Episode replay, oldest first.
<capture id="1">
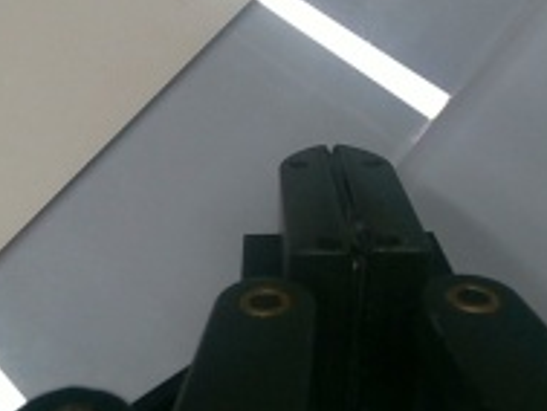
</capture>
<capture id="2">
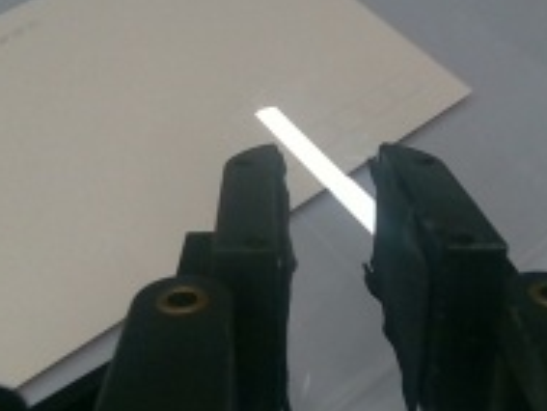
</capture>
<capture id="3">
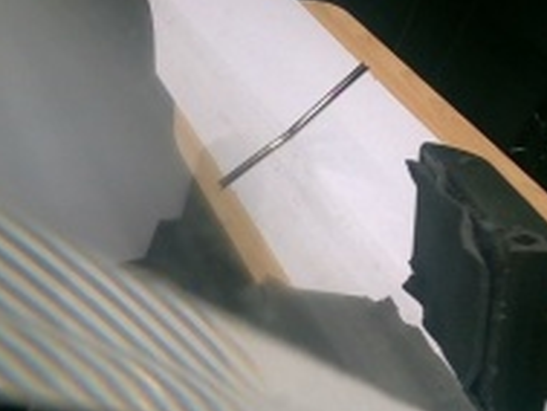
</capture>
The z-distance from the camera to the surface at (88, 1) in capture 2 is 22.7 cm.
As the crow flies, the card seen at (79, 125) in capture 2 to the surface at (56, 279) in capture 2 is 5.2 cm.
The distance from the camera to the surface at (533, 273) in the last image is 7.3 cm.
